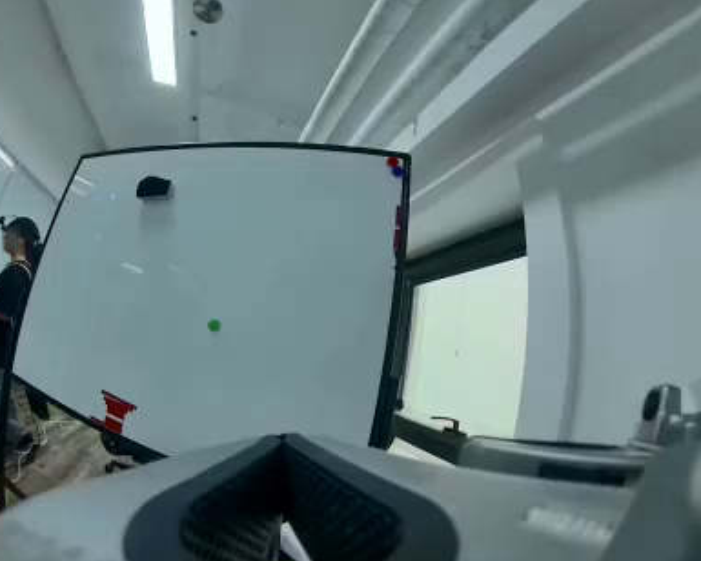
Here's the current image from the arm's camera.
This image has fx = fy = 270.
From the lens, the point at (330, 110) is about 87 cm away.
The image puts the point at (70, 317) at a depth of 55 cm.
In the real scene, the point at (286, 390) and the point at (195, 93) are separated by 255 cm, point to point.
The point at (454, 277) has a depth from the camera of 136 cm.
